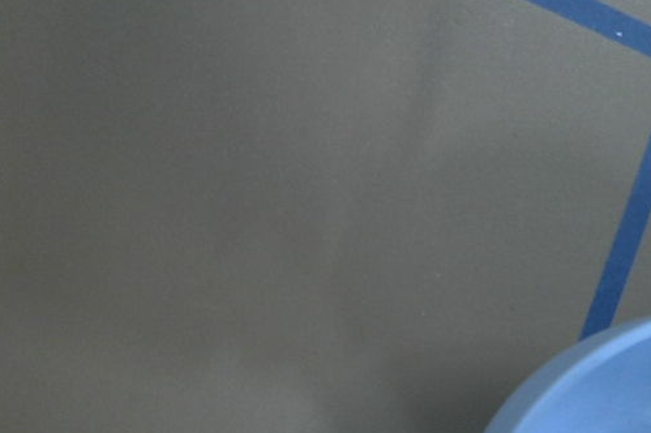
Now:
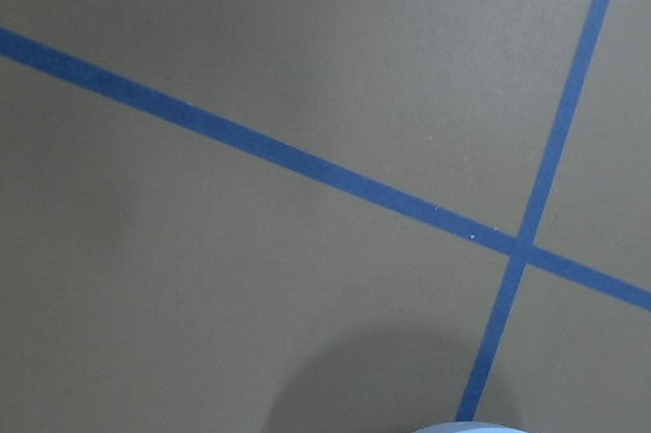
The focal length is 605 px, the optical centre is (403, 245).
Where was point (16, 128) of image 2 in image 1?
out of view
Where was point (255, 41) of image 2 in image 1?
out of view
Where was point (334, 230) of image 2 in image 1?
[424, 13]
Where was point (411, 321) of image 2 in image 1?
[533, 152]
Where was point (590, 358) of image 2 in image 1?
out of view
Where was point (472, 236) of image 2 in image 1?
[620, 35]
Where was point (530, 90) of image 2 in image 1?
out of view
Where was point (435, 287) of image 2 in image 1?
[566, 105]
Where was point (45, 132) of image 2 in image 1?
out of view
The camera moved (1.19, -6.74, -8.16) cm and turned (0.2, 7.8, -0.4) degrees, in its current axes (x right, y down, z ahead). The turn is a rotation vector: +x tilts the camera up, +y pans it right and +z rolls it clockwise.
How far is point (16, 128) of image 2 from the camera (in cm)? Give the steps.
Same point in image 1: out of view, so can't triangulate
Estimated depth ≈ 23.4 cm
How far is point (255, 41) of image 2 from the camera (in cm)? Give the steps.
Same point in image 1: out of view, so can't triangulate
Estimated depth ≈ 26.0 cm
